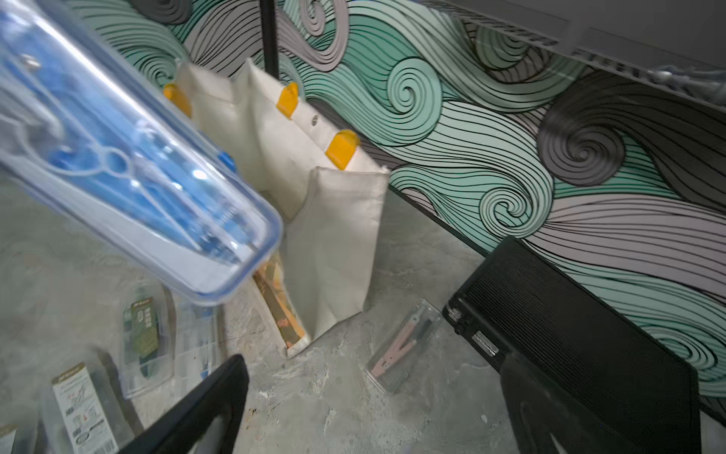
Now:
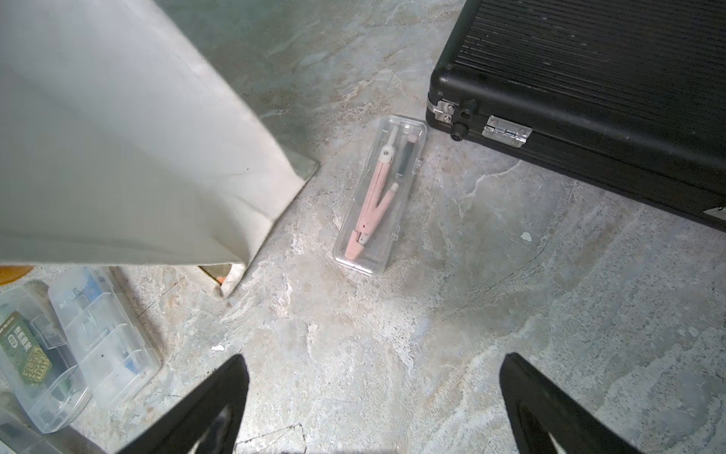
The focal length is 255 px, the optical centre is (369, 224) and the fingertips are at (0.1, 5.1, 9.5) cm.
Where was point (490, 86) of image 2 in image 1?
[482, 316]
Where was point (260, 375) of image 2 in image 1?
[284, 430]
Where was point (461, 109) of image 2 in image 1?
[465, 319]
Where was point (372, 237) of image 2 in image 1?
[392, 367]
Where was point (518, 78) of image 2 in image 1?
[497, 319]
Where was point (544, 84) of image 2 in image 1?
[509, 330]
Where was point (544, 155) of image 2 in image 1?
[503, 368]
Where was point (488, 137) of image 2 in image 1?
[475, 341]
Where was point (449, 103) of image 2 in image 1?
[459, 312]
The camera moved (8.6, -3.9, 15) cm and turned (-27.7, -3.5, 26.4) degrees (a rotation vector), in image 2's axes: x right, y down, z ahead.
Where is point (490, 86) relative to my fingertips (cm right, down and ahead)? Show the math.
In image 1: (482, 316)
Lens distortion: small, but non-square pixels can throw off triangulation
Depth by eye ≈ 19.2 cm
Right of the camera ≈ 9.1 cm
Down from the camera ≈ -9.7 cm
From the fingertips = (right, down, depth) - fingertips = (9.1, -9.7, 19.2) - (0.1, 5.1, 9.5) = (9.0, -14.8, 9.7) cm
Between the fingers? no
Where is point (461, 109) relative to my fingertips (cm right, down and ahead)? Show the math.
In image 1: (465, 319)
Lens distortion: small, but non-square pixels can throw off triangulation
Depth by eye ≈ 20.2 cm
Right of the camera ≈ 7.3 cm
Down from the camera ≈ -8.5 cm
From the fingertips = (right, down, depth) - fingertips = (7.3, -8.5, 20.2) - (0.1, 5.1, 9.5) = (7.2, -13.6, 10.7) cm
Between the fingers? no
